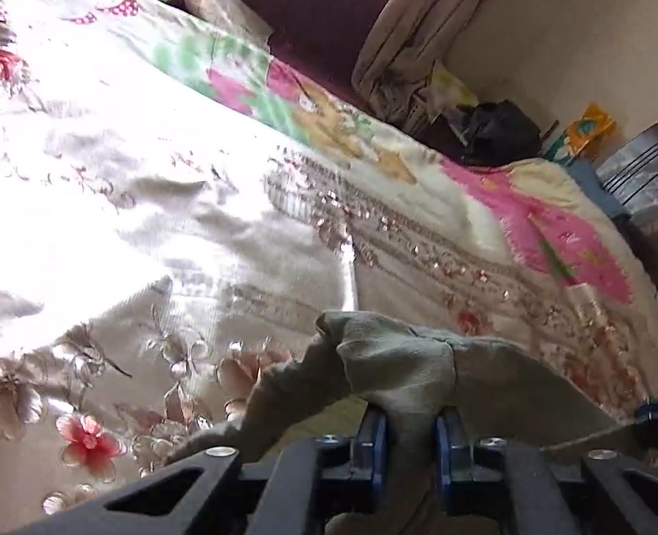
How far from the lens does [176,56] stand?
776 mm

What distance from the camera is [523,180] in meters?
1.433

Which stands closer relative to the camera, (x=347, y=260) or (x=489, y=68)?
(x=347, y=260)

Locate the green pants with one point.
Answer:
(402, 370)

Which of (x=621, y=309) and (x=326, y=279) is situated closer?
(x=326, y=279)

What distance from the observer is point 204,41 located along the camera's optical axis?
0.896 metres

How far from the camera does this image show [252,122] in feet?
2.431

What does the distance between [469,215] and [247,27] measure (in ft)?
3.756

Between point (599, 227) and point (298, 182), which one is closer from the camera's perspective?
point (298, 182)

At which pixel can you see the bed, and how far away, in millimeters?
(138, 207), 434 millimeters

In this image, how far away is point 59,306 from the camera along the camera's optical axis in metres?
0.300

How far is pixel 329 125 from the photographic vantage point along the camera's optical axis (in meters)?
0.950

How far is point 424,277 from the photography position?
693 mm

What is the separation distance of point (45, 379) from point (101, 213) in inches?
7.13

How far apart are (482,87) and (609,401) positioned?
189.3 centimetres

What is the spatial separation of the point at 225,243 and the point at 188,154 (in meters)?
0.150

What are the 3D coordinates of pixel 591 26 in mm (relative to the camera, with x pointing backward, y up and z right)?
(-1913, 1144, 1152)

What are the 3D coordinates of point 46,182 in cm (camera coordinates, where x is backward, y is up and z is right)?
(-37.1, 7.3, -23.8)

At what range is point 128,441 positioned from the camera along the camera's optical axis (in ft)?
0.870
